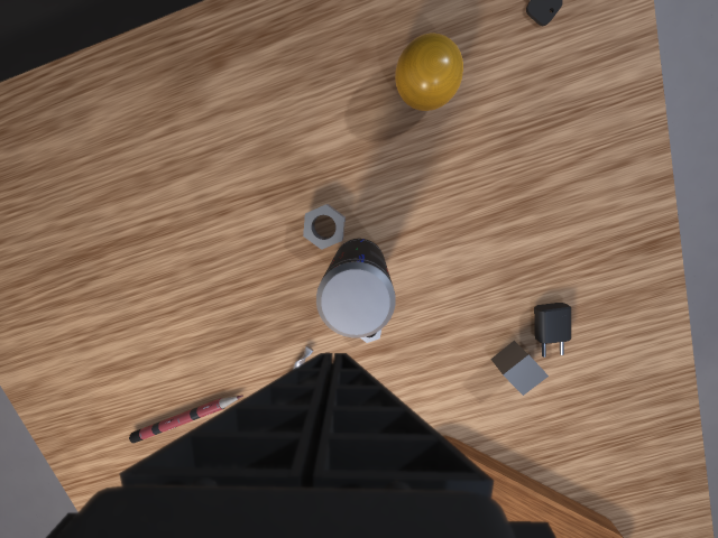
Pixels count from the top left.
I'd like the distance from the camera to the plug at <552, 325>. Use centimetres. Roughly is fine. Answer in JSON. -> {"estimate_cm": 33}
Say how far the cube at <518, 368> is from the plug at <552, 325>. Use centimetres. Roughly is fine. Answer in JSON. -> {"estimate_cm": 6}
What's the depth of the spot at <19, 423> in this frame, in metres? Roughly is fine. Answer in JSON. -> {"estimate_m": 1.41}
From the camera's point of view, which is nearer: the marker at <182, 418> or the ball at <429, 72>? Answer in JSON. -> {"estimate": "ball"}
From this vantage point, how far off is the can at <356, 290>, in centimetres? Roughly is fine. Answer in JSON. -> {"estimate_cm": 21}
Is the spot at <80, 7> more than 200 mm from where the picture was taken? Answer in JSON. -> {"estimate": true}
